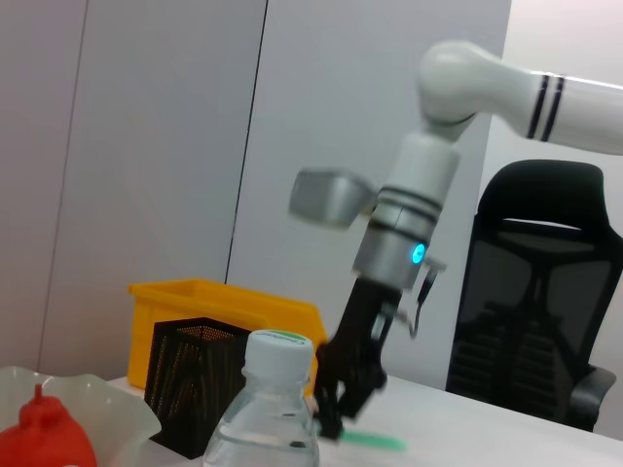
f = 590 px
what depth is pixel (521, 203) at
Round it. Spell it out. One hundred seventy-seven centimetres
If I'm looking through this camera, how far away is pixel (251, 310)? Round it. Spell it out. Seventy-five centimetres
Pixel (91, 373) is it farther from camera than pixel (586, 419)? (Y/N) N
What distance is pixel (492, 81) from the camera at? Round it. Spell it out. Fifty centimetres
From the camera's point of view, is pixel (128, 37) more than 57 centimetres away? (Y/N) Y
